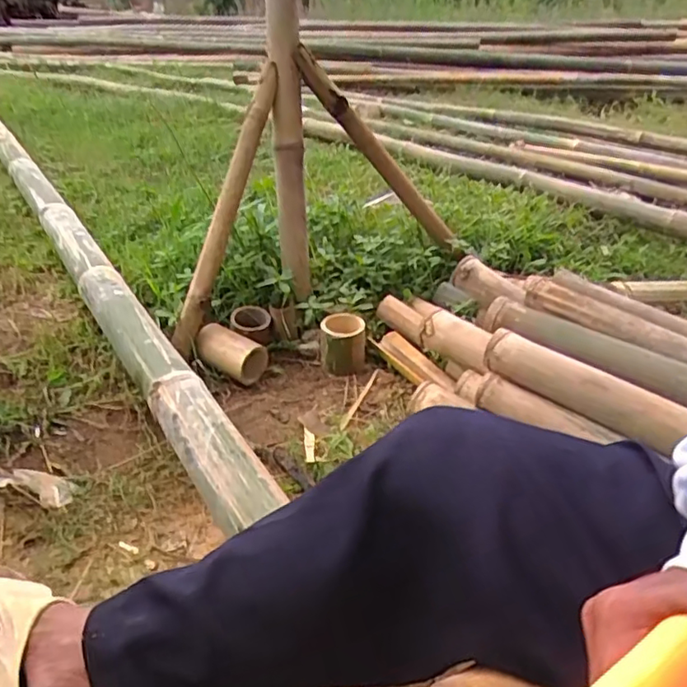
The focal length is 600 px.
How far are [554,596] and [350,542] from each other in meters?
0.161

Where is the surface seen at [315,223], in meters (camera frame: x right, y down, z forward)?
(-0.063, -0.267, 1.327)

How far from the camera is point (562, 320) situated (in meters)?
0.951

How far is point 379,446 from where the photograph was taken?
0.535 metres

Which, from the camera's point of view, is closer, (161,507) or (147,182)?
(161,507)

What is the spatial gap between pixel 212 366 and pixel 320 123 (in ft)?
4.717

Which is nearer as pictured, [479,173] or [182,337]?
[182,337]

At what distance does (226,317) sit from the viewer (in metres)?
1.141

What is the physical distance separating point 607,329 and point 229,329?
2.114 ft

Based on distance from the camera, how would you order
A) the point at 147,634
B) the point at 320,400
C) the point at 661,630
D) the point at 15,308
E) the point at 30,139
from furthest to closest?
1. the point at 30,139
2. the point at 15,308
3. the point at 320,400
4. the point at 147,634
5. the point at 661,630

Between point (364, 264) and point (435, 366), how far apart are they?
0.276m

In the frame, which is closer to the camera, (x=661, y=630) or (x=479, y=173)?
(x=661, y=630)

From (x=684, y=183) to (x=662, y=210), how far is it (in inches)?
10.95

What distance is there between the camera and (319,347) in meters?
1.122

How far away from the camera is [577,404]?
0.825m

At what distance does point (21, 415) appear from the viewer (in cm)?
95.0

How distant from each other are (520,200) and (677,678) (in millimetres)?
1497

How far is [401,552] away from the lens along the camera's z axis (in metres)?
0.475

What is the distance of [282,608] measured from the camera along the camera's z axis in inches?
19.24

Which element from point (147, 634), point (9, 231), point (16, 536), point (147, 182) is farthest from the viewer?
point (147, 182)

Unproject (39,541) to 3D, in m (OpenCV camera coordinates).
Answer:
(-0.389, 0.253, 0.762)

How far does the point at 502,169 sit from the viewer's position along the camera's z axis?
1856mm

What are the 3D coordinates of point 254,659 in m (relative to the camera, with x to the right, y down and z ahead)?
(-0.074, 0.261, 0.492)
